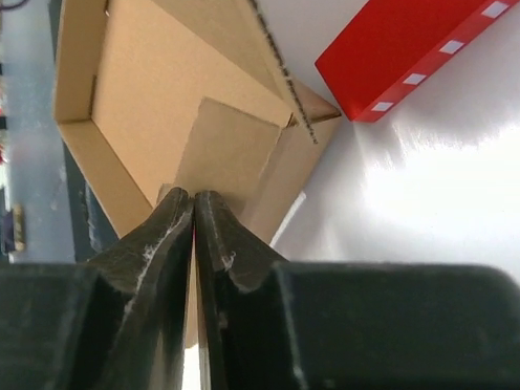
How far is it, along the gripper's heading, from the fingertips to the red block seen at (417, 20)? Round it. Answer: Approximately 0.02 m.
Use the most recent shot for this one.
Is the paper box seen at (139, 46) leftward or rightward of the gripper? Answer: Left.
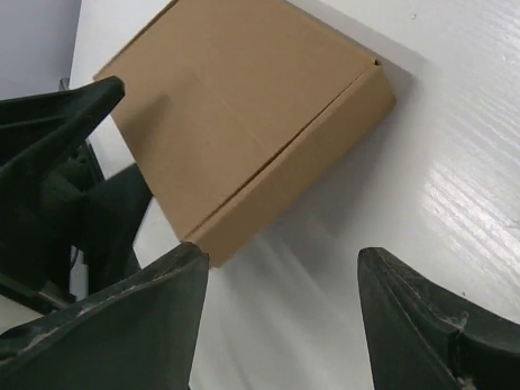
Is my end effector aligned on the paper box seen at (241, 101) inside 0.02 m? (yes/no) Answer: No.
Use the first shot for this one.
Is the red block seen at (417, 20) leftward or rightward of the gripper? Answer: Right.
